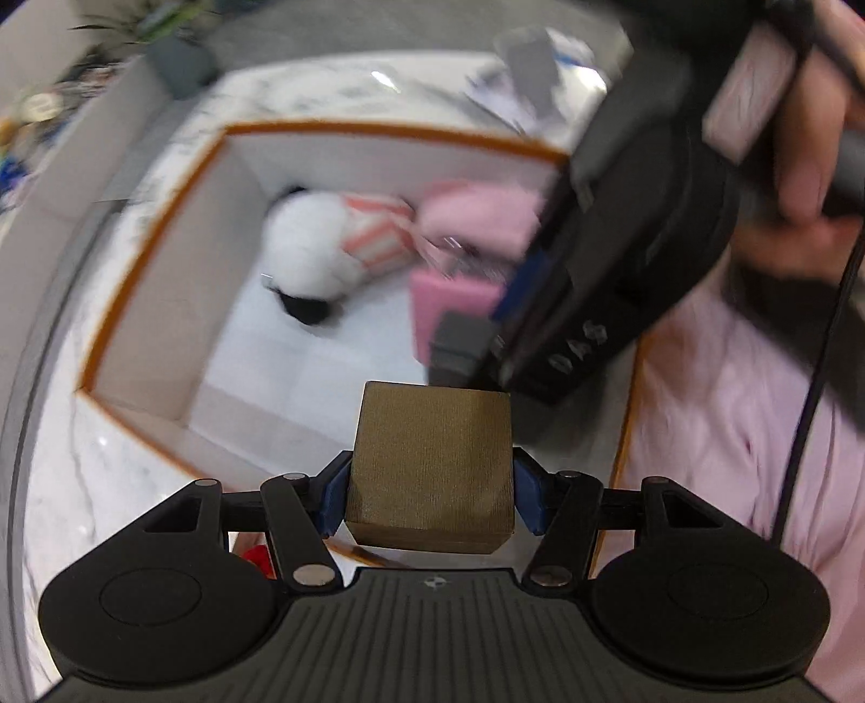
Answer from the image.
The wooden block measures 5.1 centimeters across.
